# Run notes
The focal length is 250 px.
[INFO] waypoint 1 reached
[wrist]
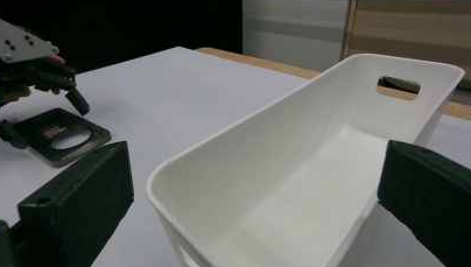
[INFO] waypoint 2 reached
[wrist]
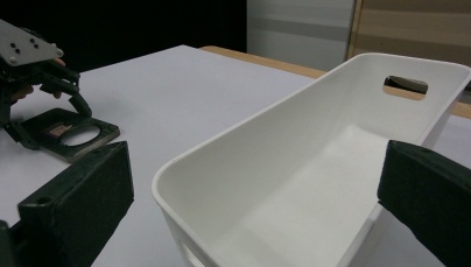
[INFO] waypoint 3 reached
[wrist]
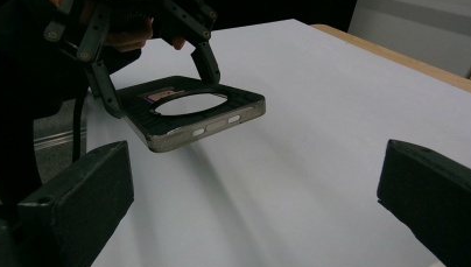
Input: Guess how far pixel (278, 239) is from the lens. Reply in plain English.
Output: I'd estimate 7.6 inches.
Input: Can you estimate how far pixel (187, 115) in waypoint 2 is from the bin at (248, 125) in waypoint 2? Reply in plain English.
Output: Around 9.0 inches.
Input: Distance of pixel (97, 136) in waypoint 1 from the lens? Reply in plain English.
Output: 13.2 inches from the camera.
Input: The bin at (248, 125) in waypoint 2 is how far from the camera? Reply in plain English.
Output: Looks like 7.0 inches.
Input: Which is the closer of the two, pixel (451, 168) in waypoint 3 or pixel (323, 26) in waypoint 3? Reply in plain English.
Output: Pixel (451, 168) in waypoint 3 is closest.
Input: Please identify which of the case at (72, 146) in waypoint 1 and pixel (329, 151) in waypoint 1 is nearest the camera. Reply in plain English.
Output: Pixel (329, 151) in waypoint 1 is in front.
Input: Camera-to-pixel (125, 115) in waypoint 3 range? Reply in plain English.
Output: Somewhere near 6.7 inches.
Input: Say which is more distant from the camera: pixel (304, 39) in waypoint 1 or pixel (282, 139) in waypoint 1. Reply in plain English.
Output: pixel (304, 39) in waypoint 1
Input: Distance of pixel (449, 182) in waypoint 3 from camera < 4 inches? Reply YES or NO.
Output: YES
